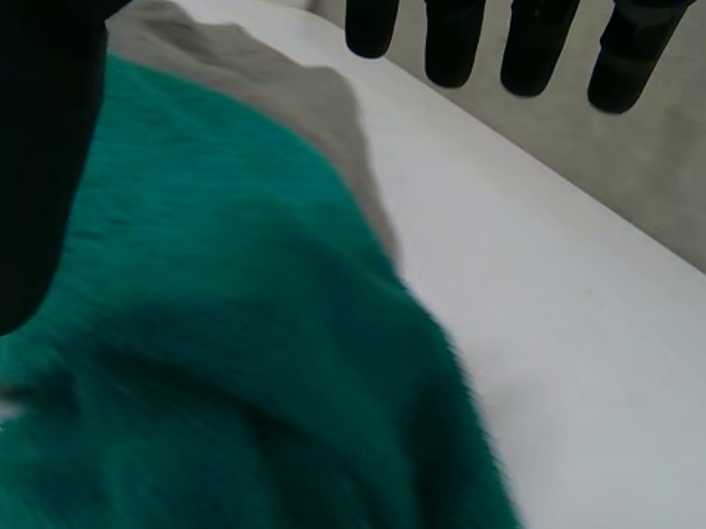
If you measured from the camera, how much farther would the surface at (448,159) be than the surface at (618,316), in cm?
roughly 14.6 cm
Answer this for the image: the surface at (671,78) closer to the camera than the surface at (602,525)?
nope
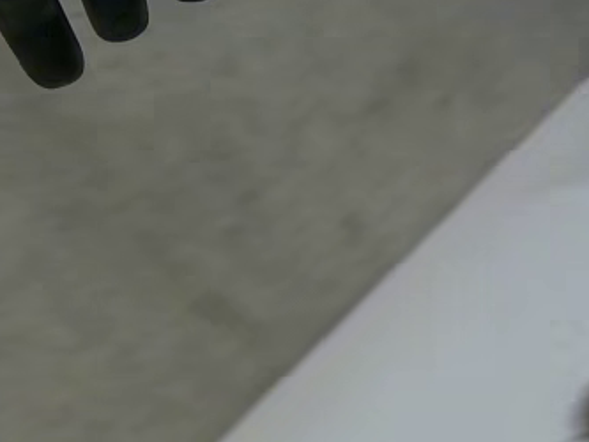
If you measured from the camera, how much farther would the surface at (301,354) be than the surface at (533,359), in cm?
roughly 31.7 cm
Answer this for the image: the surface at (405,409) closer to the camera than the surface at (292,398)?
yep
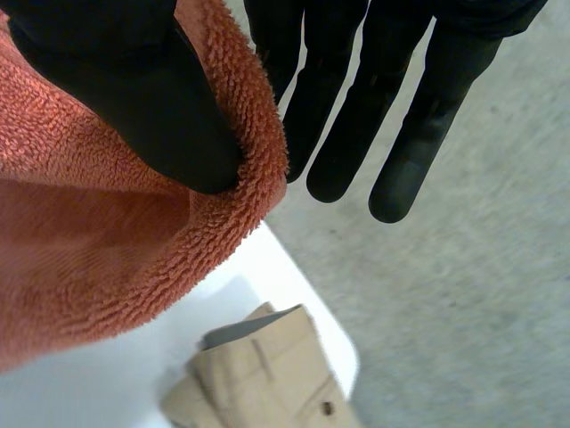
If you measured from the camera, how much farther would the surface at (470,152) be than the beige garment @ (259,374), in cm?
roughly 20.9 cm
